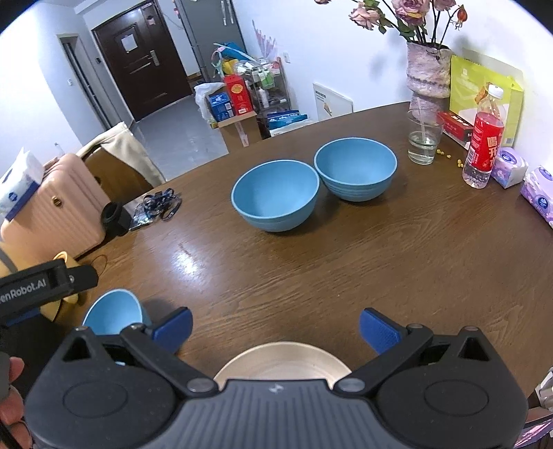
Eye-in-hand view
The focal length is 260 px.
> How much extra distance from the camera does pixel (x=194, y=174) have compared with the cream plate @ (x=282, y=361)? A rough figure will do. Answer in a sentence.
That's about 33 cm.
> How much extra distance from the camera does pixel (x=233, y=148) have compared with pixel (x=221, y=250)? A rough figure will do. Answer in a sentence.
That's about 151 cm.
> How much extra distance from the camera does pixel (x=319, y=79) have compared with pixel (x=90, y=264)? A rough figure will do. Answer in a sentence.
That's about 73 cm.
